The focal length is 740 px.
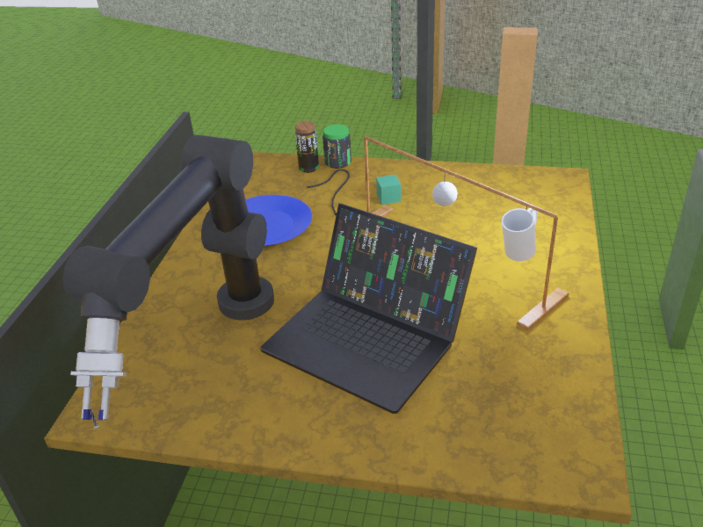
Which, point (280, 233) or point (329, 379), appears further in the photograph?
point (280, 233)

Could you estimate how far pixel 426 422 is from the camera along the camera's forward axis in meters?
1.40

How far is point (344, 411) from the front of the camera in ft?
4.71

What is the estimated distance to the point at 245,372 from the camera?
1.53 metres

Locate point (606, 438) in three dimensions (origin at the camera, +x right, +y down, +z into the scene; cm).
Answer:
(46.7, 32.1, 135.1)

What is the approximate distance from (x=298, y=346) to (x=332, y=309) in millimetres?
136

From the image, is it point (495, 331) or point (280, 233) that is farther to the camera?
point (280, 233)

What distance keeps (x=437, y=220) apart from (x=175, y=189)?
0.80 metres

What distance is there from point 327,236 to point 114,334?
76.6cm

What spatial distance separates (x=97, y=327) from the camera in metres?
1.25

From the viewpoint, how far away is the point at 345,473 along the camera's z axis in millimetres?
1316

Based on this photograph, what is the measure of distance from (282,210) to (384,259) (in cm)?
49.7

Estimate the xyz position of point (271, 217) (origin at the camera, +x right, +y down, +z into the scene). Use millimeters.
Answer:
(-218, -125, 1997)

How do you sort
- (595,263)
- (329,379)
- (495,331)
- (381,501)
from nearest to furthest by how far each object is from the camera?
(329,379)
(495,331)
(595,263)
(381,501)

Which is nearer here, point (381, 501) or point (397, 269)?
point (397, 269)

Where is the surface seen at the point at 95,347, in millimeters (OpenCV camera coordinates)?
(-430, 141, 1238)

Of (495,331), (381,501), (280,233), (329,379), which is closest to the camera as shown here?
(329,379)

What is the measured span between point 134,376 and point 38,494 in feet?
1.26

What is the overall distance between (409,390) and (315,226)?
2.129 ft

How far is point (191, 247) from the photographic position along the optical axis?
6.263ft

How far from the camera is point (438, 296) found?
1.56 m

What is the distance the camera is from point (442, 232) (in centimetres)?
190.9

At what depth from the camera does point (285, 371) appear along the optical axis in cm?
153.1
